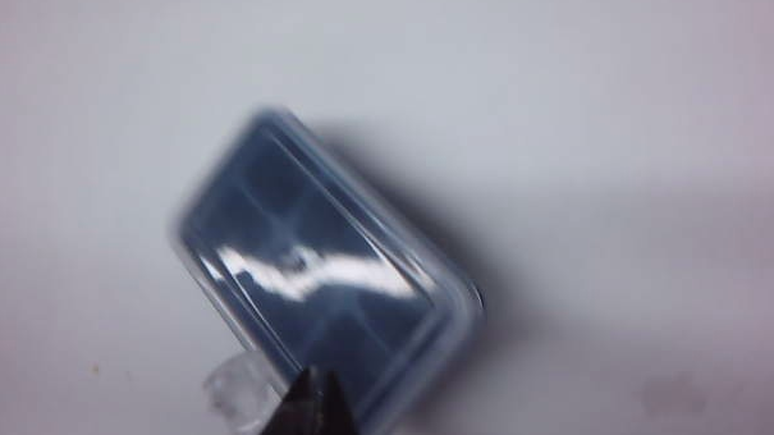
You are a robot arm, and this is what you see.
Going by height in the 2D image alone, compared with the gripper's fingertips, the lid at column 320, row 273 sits higher.
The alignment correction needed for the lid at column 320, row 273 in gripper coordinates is 1 cm to the left and 5 cm down.
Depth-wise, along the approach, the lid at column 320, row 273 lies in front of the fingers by 8 cm.
